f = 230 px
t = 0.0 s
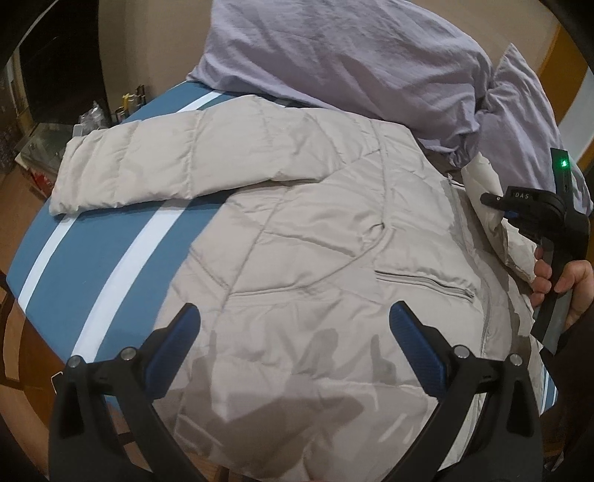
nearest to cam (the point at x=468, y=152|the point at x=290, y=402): The point at x=290, y=402.
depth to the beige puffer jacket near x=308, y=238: 0.19 m.
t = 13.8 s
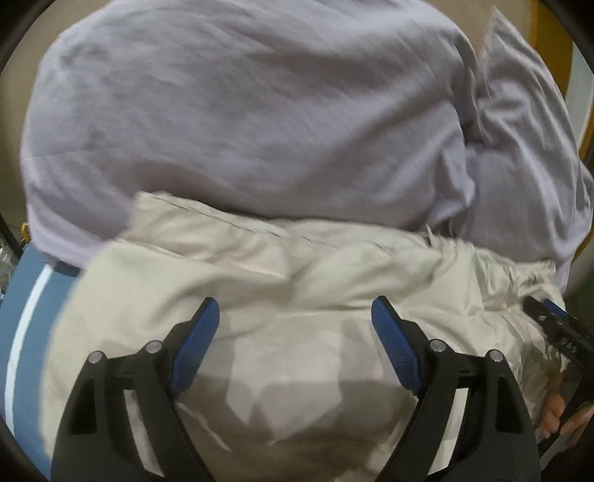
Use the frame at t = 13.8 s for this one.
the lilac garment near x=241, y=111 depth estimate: 0.13 m.
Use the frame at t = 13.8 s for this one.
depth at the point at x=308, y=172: 0.15 m.
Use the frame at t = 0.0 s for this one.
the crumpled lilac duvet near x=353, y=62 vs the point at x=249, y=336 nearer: The point at x=249, y=336.
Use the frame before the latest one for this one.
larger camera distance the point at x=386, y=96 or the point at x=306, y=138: The point at x=386, y=96.
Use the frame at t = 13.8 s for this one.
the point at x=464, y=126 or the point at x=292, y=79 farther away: The point at x=464, y=126.
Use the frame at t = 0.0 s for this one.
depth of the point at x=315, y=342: 0.14 m.
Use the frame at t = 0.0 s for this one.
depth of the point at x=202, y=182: 0.21 m.
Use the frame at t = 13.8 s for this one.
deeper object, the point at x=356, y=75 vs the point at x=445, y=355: The point at x=356, y=75.
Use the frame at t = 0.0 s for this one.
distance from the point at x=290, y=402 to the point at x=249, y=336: 0.05 m.
